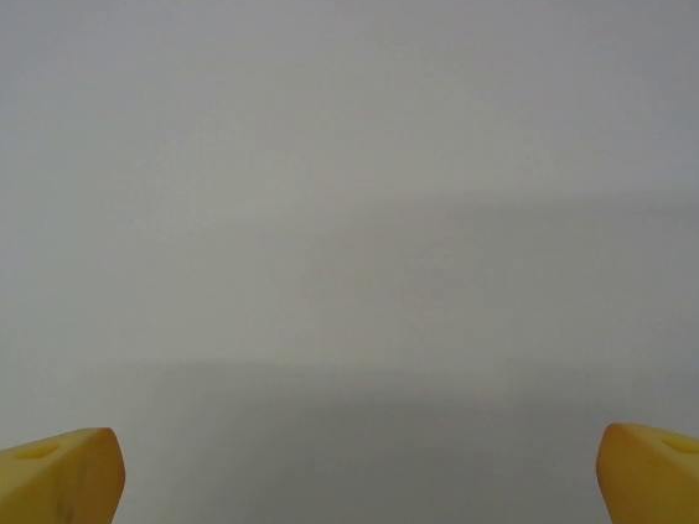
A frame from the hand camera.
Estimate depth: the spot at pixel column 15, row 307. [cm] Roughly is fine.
18 cm
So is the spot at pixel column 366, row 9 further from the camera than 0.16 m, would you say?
yes
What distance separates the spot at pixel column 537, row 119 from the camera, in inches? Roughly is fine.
9 in
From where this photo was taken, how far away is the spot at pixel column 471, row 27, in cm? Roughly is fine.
29 cm
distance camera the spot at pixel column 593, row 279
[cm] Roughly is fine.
17 cm
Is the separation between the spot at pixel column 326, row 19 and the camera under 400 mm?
yes
